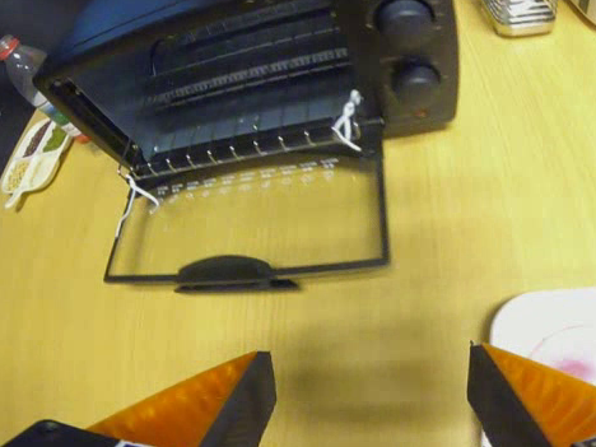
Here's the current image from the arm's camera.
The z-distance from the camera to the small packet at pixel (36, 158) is 57.5 centimetres.
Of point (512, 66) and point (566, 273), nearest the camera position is point (566, 273).
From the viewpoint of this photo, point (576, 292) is 24.4 centimetres away.
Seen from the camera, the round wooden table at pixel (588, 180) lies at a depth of 27.5 centimetres.
